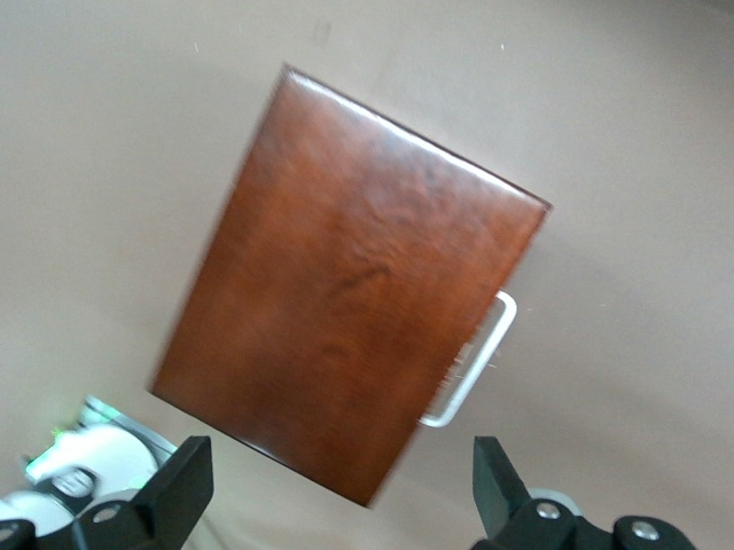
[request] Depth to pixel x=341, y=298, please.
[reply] Roughly 0.406 meters.
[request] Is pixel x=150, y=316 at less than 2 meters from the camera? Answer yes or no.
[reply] Yes.
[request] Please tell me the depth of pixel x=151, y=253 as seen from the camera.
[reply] Roughly 0.645 meters.
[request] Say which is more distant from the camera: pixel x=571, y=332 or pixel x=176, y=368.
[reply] Pixel x=571, y=332.
